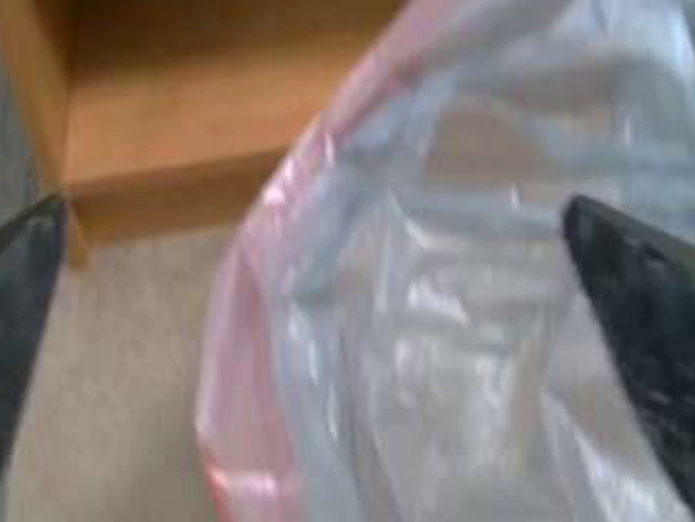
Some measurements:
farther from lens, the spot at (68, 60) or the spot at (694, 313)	the spot at (68, 60)
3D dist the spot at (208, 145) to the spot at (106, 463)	6.7 inches
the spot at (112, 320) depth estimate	18.8 inches
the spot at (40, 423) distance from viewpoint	17.3 inches
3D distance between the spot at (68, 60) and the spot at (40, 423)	7.7 inches
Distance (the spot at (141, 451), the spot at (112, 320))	3.2 inches
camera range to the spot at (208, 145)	18.6 inches
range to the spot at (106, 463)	16.8 inches
